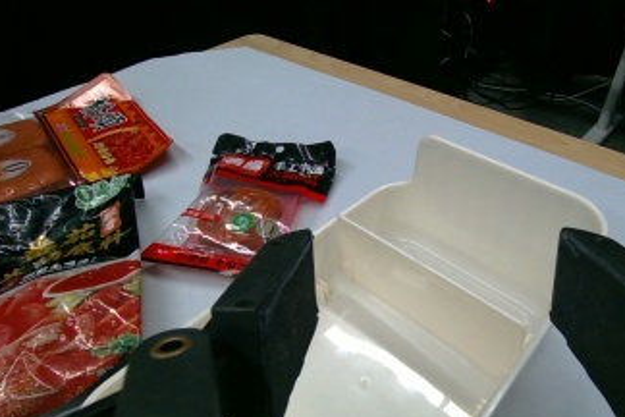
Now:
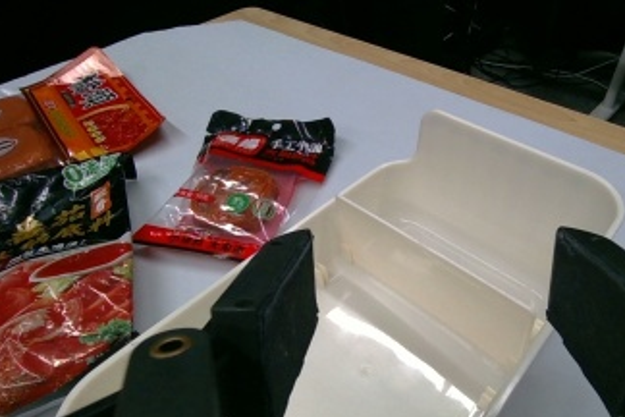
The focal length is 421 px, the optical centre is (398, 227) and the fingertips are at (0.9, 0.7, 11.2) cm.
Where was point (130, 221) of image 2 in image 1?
[139, 239]
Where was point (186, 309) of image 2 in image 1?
[193, 323]
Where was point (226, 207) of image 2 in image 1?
[231, 226]
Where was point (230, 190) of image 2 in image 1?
[235, 209]
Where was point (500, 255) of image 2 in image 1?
[494, 273]
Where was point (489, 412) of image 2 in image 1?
[479, 415]
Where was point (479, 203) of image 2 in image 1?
[473, 223]
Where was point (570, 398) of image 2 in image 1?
[560, 410]
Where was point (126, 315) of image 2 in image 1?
[135, 330]
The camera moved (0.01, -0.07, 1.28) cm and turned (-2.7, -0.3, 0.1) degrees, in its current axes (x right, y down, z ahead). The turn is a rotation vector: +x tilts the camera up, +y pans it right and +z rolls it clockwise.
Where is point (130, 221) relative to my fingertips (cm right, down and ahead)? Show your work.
In image 1: (139, 239)
Lens distortion: small
With the camera's turn undone = (139, 239) rotated by (2.7, 0.3, -0.1) degrees = (142, 220)
Parallax in x = 142 - 130 = 12 px
Pixels from centre = 142 - 398 = -256 px
Depth = (focal length · move right - pixels from centre · move ahead) / parallax = (421 · 0.01 - (-256) · 1.28) / 12 = (4.21 - (-327.68)) / 12 = 331.89 / 12 = 27.7 cm
Right of the camera ≈ -17.8 cm
Down from the camera ≈ -0.4 cm
From the fingertips = (right, down, depth) - fingertips = (-17.8, -0.4, 27.7) - (0.9, 0.7, 11.2) = (-18.7, -1.1, 16.5) cm
Would closing now pinch that exact spot? no
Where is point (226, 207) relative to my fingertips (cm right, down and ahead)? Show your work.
In image 1: (231, 226)
Lens distortion: small
With the camera's turn undone = (231, 226) rotated by (2.7, 0.3, -0.1) degrees = (233, 206)
Parallax in x = 233 - 226 = 7 px, too small to triangulate
Estimated depth ≈ 29.2 cm
Right of the camera = (x - centre x) · depth / focal length = (226 - 398) · 29.2 / 421 = -11.9 cm
Down from the camera = (y - centre y) · depth / focal length = (207 - 227) · 29.2 / 421 = -1.4 cm
From the fingertips = (right, down, depth) - fingertips = (-11.9, -1.4, 29.2) - (0.9, 0.7, 11.2) = (-12.8, -2.1, 18.0) cm
Would closing now pinch that exact spot? no
